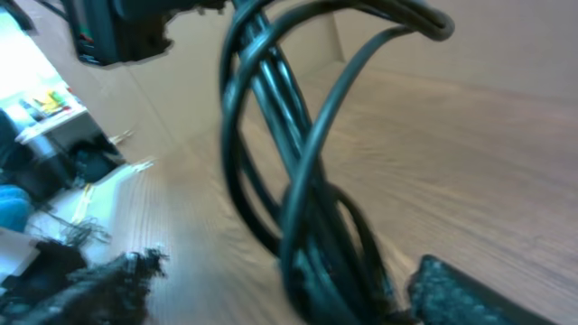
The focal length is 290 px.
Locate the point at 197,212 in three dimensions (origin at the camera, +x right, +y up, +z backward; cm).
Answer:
(-18.2, -10.5, -59.8)

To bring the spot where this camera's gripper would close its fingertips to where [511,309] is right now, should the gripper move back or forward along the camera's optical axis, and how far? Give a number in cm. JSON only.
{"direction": "back", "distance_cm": 3.4}

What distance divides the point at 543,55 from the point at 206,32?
30.62 inches

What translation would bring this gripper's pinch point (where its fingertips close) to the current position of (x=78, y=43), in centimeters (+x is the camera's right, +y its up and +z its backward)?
(-9.9, 9.1, -4.3)

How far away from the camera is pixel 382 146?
0.544 metres

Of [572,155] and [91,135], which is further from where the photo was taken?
[91,135]

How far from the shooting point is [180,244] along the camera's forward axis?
1.750 ft

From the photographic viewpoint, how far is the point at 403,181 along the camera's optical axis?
0.455 meters

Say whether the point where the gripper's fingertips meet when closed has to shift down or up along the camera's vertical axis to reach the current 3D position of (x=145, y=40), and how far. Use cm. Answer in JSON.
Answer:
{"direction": "up", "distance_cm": 9.6}

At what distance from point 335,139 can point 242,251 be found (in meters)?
0.303

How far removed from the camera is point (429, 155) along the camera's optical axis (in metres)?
0.481

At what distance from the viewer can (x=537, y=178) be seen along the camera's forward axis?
0.373m

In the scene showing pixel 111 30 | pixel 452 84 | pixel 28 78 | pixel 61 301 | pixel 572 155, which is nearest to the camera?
pixel 61 301

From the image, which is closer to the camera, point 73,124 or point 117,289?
point 117,289

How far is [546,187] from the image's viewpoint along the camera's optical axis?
0.359 meters

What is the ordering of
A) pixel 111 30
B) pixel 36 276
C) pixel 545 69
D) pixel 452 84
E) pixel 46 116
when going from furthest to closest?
pixel 46 116 > pixel 452 84 > pixel 545 69 > pixel 36 276 > pixel 111 30

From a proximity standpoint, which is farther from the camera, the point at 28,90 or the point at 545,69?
the point at 28,90

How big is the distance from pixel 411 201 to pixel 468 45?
1.174 feet

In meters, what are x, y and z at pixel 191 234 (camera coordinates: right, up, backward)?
(-0.176, -0.136, -0.546)

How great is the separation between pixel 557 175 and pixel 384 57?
0.526 meters

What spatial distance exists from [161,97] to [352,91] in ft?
1.825

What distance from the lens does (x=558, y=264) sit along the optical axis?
290 mm

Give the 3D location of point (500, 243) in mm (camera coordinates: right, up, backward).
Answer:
(241, -92, -326)

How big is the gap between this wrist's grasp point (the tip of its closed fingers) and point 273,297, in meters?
0.315

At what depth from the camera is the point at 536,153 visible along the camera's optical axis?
0.407 m

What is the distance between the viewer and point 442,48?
0.614 meters

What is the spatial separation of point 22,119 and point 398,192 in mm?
4455
